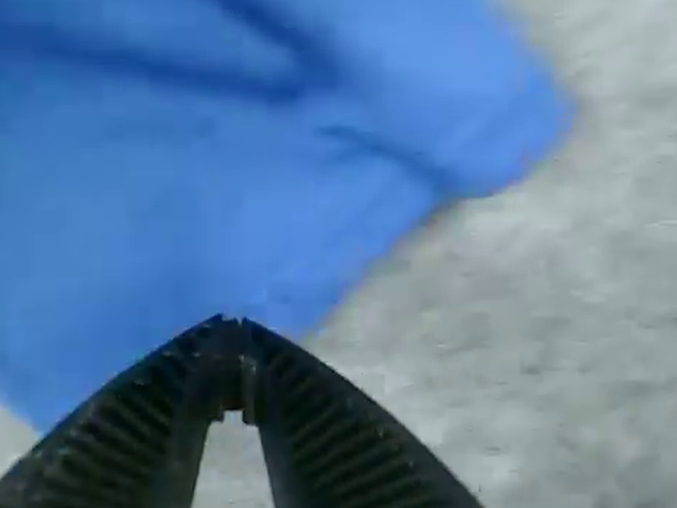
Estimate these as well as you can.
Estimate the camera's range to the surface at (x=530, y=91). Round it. 17 centimetres
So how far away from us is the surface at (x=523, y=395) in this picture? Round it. 21 centimetres
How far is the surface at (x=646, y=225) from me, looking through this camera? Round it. 19 centimetres
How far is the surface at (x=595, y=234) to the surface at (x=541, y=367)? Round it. 4 centimetres
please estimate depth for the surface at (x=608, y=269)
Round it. 19 centimetres
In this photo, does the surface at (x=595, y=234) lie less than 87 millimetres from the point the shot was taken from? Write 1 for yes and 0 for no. 0
